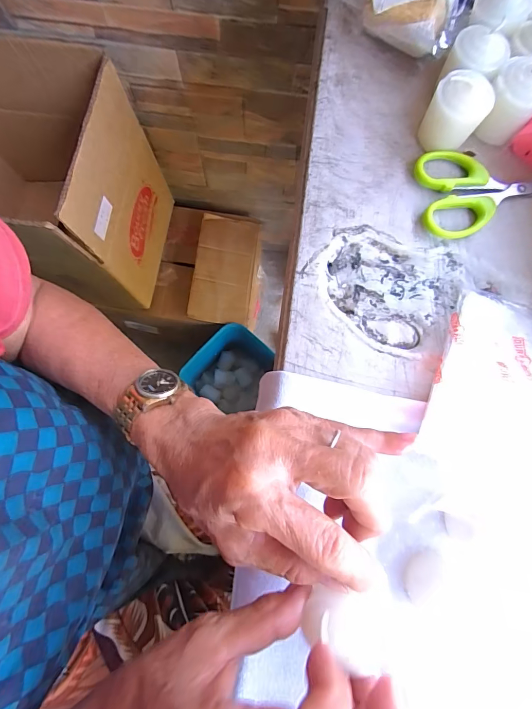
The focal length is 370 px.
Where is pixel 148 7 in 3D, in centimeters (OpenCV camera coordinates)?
(-15.0, -44.5, 47.6)

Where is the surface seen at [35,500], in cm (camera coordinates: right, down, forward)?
(-13.1, 8.3, 21.3)

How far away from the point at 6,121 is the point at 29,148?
0.198 feet

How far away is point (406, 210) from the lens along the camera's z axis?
0.275 metres

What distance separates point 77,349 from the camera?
0.260 meters

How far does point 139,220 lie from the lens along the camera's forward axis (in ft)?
2.258

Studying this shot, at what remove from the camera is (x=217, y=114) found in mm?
622

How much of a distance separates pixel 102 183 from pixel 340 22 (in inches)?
15.48

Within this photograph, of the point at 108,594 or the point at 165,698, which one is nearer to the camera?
the point at 165,698

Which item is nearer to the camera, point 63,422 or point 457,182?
point 63,422

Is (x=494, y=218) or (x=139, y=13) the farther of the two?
(x=139, y=13)

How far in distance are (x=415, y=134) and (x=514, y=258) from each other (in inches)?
4.67

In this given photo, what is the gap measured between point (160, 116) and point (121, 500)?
647mm

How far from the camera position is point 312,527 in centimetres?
15.6

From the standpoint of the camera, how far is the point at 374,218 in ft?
0.900

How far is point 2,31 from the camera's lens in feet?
1.768

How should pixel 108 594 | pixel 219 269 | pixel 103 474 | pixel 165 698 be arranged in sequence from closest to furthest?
pixel 165 698 < pixel 103 474 < pixel 108 594 < pixel 219 269

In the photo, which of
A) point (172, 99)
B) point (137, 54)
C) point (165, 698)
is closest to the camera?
point (165, 698)

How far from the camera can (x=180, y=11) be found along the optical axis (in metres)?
0.476

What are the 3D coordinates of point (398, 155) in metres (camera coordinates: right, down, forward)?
(0.100, -0.151, 0.284)

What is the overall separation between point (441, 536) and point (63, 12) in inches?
29.07

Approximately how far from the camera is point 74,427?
23.5 cm

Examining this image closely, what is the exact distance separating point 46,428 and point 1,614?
92 mm
